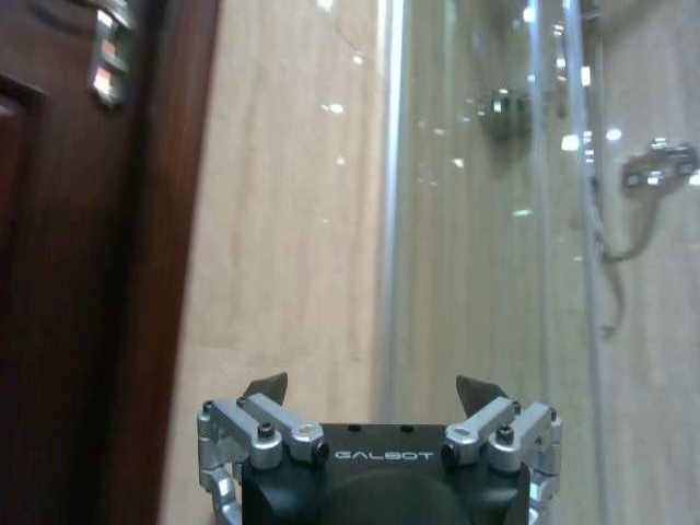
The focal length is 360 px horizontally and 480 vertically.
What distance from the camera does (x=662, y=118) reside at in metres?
1.26

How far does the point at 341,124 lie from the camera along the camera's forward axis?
0.86m

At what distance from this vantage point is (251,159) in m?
0.69

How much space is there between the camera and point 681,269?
1.17 meters

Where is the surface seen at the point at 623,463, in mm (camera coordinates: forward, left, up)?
(1188, -898, -487)

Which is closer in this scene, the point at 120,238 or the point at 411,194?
the point at 120,238

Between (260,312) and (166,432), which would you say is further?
(260,312)

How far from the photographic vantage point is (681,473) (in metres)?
1.09

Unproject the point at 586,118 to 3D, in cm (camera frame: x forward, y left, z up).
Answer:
(142.8, -93.1, 45.0)

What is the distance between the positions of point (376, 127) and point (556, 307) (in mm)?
940

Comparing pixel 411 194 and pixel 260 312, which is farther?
pixel 411 194

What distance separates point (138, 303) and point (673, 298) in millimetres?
1498

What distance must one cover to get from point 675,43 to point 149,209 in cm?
171.5

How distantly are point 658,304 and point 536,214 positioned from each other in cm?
47.4

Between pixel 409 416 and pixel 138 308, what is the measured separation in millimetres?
708

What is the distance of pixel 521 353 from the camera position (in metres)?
1.45

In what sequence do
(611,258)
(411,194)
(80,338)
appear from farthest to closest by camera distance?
1. (611,258)
2. (411,194)
3. (80,338)

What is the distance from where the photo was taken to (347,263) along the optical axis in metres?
0.83

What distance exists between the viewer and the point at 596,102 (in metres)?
1.41

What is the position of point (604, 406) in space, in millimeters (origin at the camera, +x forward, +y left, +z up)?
(1248, -874, -362)

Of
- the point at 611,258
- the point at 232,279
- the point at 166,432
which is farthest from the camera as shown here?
the point at 611,258

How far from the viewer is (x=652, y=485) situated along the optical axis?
113.4 centimetres

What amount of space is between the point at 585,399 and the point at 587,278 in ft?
1.09
